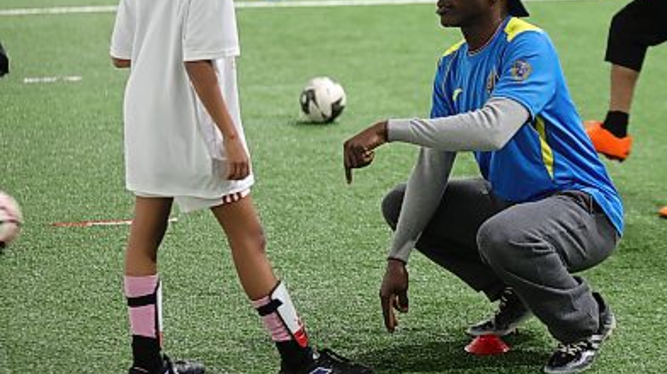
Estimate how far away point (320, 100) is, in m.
12.140
